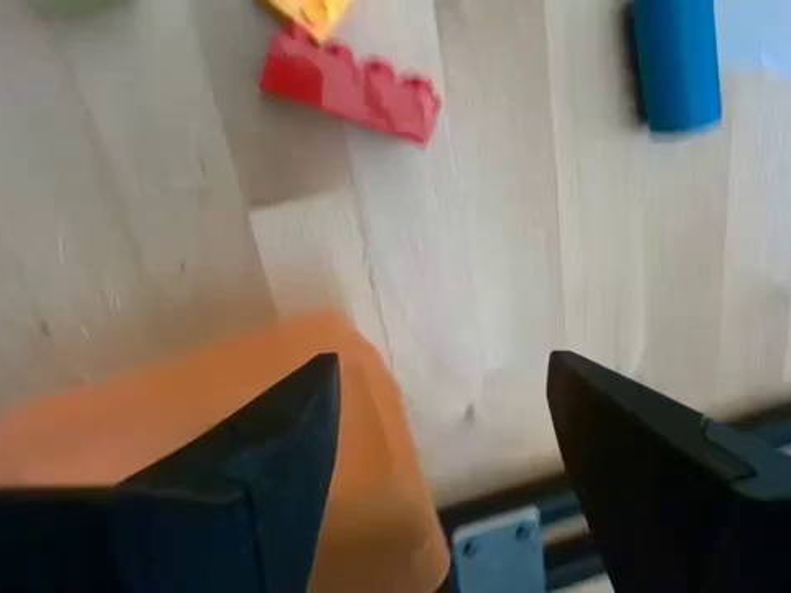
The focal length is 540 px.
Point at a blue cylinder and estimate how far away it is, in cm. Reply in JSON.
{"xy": [688, 91], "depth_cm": 22.3}
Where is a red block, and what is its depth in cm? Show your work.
Location: (315, 74)
Endpoints: (269, 56), (437, 114)
Size in pixels = sqrt((437 - 269)^2 + (114 - 56)^2) = 178 px
Physical size ≈ 6.3 cm
Depth = focal length * physical size / size in pixels = 540 * 6.3 / 178 = 19.1 cm
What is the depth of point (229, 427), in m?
0.073
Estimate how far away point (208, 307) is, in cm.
23.8
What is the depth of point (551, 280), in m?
0.270
